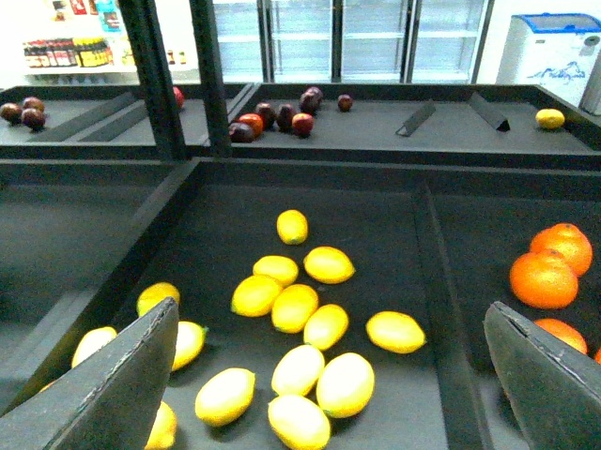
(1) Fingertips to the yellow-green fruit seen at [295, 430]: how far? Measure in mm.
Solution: 380 millimetres.
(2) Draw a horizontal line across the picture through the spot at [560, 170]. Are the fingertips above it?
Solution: No.
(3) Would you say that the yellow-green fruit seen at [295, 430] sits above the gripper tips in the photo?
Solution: No.
